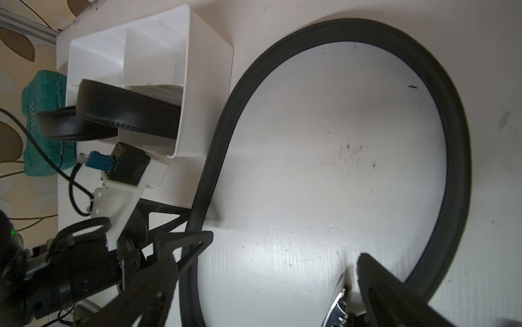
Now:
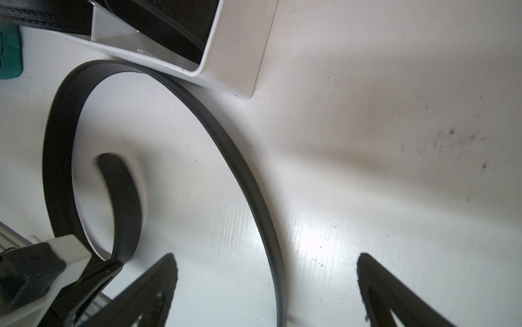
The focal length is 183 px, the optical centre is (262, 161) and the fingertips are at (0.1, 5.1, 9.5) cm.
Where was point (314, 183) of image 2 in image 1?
[272, 201]
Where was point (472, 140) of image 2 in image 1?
[361, 149]
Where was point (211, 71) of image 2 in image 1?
[184, 150]
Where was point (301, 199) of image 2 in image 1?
[266, 216]
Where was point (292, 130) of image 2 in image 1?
[251, 166]
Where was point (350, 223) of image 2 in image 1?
[303, 227]
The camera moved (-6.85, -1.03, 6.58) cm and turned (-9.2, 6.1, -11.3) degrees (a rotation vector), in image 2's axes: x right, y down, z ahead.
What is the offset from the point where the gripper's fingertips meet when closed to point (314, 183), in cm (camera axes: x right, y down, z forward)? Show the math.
Same point in image 1: (272, 201)
Lens distortion: small
Corrected for the turn = (272, 201) rotated by (9.2, -6.1, 11.3) degrees = (248, 170)
Disparity in x = 248 - 314 = -66 px
Pixels from centre = 248 - 262 = -14 px
Depth = (focal length * move right - pixels from centre * move ahead) / disparity = (183 * (-6.85) - (-14) * 6.58) / (-66) = (-1253.55 - (-92.12)) / (-66) = -1161.43 / (-66) = 17.6 cm
Right of the camera ~ 5.0 cm
Down from the camera ~ 1.9 cm
Offset = (right, down, depth) - fingertips = (5.0, 1.9, 17.6) - (0.1, 5.1, 9.5) = (4.9, -3.2, 8.1) cm
Would closing now pinch that exact spot? no
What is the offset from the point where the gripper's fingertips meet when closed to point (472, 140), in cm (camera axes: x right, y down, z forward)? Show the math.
Same point in image 1: (361, 149)
Lens distortion: small
Corrected for the turn = (361, 149) rotated by (9.2, -6.1, 11.3) degrees = (342, 138)
Disparity in x = 342 - 472 = -130 px
Pixels from centre = 342 - 262 = 80 px
Depth = (focal length * move right - pixels from centre * move ahead) / disparity = (183 * (-6.85) - 80 * 6.58) / (-130) = (-1253.55 - 526.4) / (-130) = -1779.95 / (-130) = 13.7 cm
Right of the camera ~ 15.8 cm
Down from the camera ~ -1.4 cm
Offset = (right, down, depth) - fingertips = (15.8, -1.4, 13.7) - (0.1, 5.1, 9.5) = (15.7, -6.5, 4.2) cm
Would closing now pinch that exact spot? no
